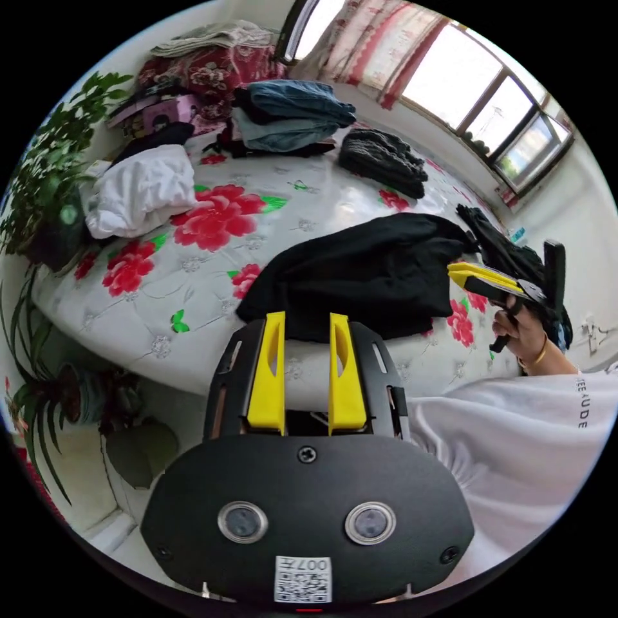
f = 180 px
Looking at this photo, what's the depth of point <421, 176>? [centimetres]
roughly 56.7 cm
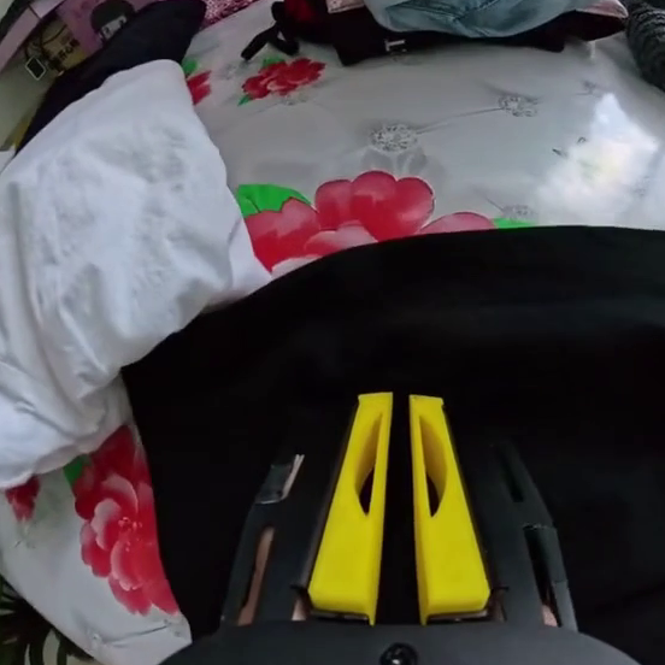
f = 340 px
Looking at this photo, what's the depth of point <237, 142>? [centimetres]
roughly 32.5 cm
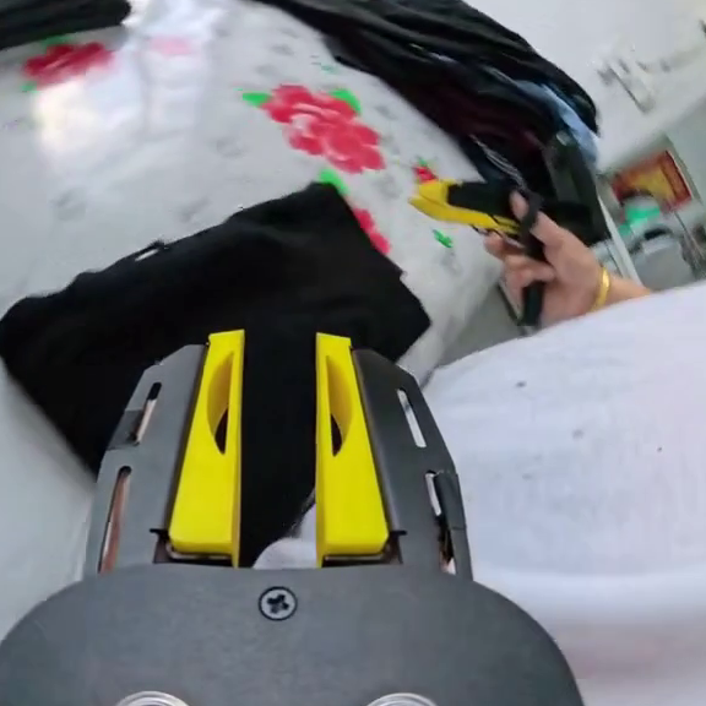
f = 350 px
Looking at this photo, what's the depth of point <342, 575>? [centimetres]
roughly 5.2 cm
